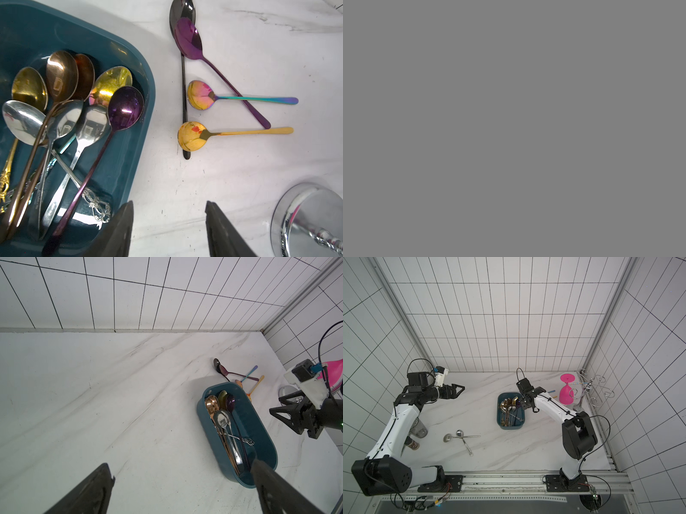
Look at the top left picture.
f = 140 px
how far left or right do the fingers have to go to be in line with the storage box at x=2, y=29 Answer: 15.2 centimetres to the left
What vertical offset, in the gripper frame, lies between the storage box at x=2, y=29 and the gripper's approach axis? Answer: 10.5 centimetres up
Ignoring left-right and up-down, how far ahead of the fingers along the gripper's pointing direction is the storage box at x=2, y=29? Answer: approx. 9.0 centimetres
